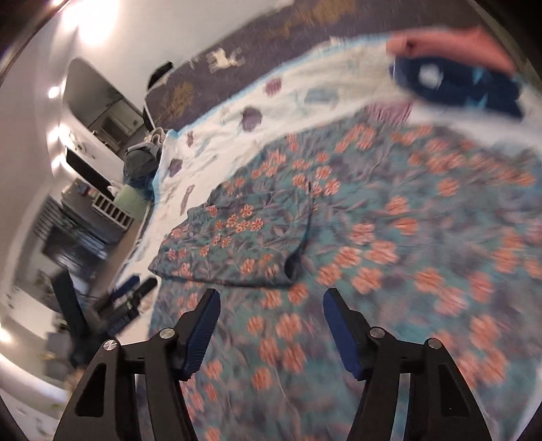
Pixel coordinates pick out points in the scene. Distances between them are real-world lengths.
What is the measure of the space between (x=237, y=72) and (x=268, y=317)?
97.0 cm

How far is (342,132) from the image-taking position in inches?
8.62

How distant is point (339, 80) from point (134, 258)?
0.96 m

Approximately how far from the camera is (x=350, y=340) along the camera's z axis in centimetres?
7.1

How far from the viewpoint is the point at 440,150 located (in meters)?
0.13

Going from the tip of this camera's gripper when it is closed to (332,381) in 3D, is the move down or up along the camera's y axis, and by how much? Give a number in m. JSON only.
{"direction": "down", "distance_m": 0.047}

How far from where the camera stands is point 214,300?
0.10 meters

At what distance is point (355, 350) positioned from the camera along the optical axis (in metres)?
0.07

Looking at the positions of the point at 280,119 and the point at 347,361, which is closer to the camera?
the point at 347,361

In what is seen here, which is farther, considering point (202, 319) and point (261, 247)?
point (261, 247)

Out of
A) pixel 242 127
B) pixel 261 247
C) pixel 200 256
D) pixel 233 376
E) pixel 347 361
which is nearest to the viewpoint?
pixel 347 361

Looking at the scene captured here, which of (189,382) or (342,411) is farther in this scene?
(189,382)

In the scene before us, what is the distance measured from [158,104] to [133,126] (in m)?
2.60

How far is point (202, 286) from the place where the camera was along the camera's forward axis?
0.706 ft

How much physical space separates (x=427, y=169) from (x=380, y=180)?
45 millimetres

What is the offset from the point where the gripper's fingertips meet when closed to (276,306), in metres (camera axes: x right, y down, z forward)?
(0.001, 0.014, 0.021)

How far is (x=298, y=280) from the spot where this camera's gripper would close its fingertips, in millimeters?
30

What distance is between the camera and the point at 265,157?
0.28 m

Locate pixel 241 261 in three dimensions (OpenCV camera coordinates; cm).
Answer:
(-3.1, 2.2, 20.1)

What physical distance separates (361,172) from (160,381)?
201mm

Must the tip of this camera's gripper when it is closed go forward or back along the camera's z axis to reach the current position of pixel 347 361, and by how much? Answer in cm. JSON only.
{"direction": "back", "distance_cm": 6.1}

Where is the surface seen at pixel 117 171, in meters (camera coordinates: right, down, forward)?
(-2.185, -0.929, 2.202)

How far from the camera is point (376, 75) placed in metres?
0.37

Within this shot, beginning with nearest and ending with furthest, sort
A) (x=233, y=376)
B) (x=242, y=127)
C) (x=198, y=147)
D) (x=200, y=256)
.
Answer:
(x=233, y=376) → (x=200, y=256) → (x=242, y=127) → (x=198, y=147)

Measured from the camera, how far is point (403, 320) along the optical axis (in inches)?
3.77

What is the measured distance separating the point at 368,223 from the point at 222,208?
0.19 meters

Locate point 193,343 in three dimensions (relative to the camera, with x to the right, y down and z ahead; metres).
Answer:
(-0.031, 0.041, 0.070)
